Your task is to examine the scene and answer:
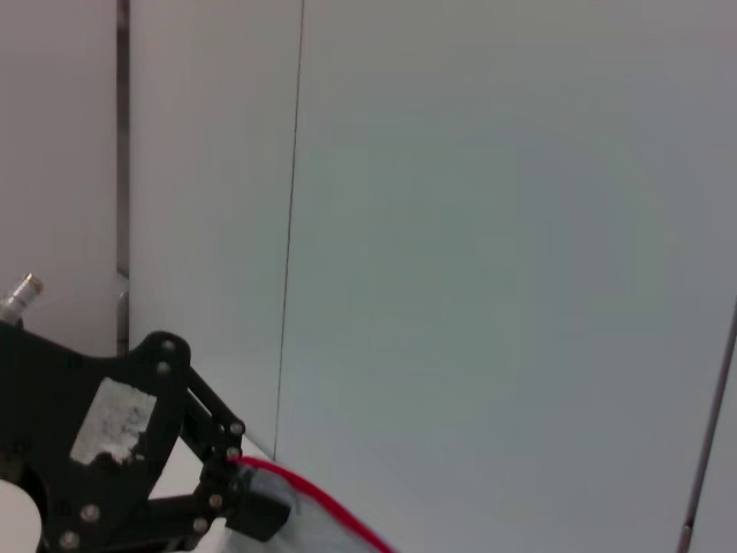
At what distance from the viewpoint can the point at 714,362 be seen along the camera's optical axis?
0.847 ft

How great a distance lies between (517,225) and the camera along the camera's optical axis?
0.31m

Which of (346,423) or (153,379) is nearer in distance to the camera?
(153,379)

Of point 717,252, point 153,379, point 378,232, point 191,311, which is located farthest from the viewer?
point 191,311

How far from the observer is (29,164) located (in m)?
0.57

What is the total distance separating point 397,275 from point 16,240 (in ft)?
1.23

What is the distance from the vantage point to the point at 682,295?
0.860 feet

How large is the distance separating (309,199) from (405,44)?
0.376 feet

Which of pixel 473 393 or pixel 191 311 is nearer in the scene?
pixel 473 393

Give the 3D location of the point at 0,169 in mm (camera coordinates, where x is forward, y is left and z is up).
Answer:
(560, 298, 86)

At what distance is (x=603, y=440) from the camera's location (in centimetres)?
29.5

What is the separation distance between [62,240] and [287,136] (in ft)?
0.93

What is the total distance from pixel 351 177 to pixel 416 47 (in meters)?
0.08

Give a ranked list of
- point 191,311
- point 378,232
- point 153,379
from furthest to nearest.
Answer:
point 191,311 → point 378,232 → point 153,379

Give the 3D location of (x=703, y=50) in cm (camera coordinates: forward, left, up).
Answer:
(24.9, -11.6, 8.1)

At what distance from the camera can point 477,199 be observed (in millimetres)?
326

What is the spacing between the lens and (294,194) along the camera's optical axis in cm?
43.4

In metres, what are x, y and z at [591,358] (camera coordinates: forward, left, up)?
(0.294, -0.090, -0.034)

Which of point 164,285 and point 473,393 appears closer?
point 473,393

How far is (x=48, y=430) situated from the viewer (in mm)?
147

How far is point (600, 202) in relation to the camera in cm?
28.2

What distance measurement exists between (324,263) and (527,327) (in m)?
0.15

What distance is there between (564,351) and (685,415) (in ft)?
0.18
